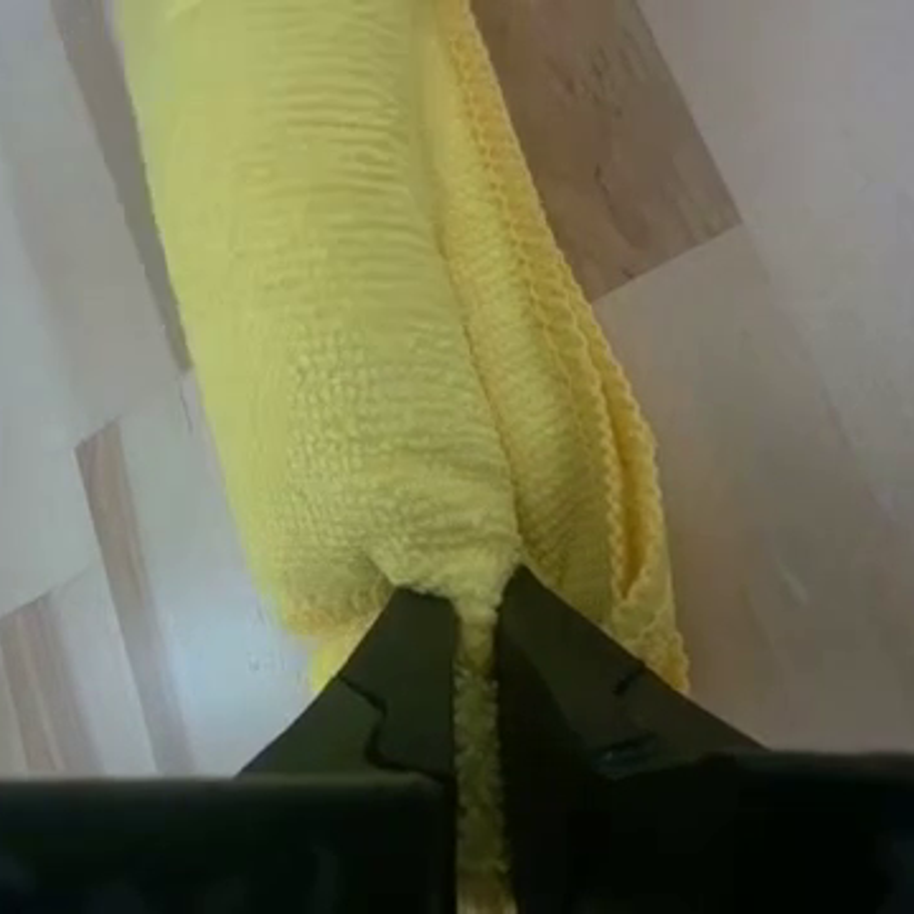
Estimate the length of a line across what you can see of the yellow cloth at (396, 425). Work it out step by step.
True size ≈ 5.4 cm
Opposite edges: (226, 480), (611, 357)
Apparent size = √((611 - 226)² + (480 - 357)²) = 404 px
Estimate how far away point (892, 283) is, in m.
0.10
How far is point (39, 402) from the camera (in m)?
0.19
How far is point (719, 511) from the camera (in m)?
0.11
